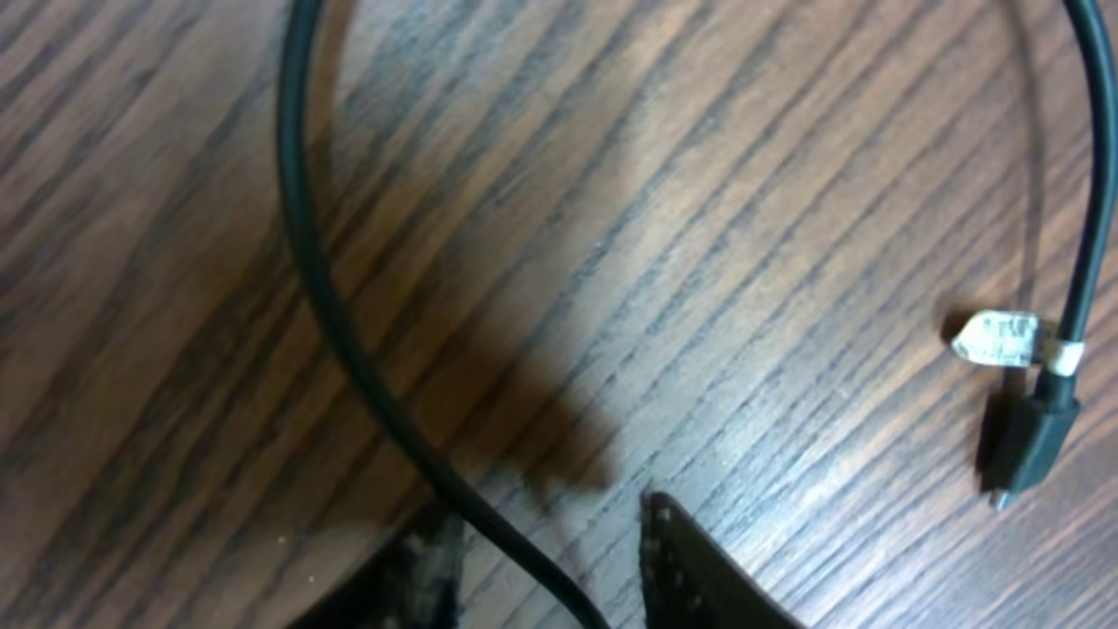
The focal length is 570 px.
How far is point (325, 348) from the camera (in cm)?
8.9
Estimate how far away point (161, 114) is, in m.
0.08
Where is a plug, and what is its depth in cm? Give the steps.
Location: (1045, 411)
Edges: (1006, 428), (1058, 453)
Apparent size = sqrt((1058 - 1006)^2 + (453 - 428)^2) = 58 px
Actual size: about 1.1 cm
Distance = focal length * actual size / apparent size = 570 * 1.1 / 58 = 10.8 cm
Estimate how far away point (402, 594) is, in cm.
6.0
